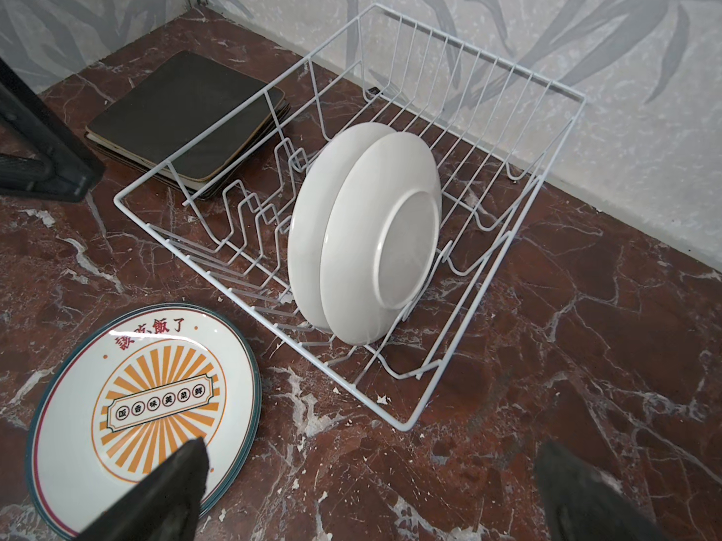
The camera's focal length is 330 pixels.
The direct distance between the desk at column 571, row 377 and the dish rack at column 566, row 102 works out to 34.9 cm.
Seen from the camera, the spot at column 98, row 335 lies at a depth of 34.5 cm.
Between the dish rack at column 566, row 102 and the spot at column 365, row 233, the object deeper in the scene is the dish rack at column 566, row 102.
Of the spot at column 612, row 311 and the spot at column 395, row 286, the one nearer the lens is the spot at column 395, row 286.
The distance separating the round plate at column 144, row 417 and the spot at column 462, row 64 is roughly 59.2 cm.
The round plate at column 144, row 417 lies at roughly 32.9 cm from the camera.
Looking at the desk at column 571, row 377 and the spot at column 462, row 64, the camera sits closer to the desk at column 571, row 377.
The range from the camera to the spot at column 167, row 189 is 47.0 cm.
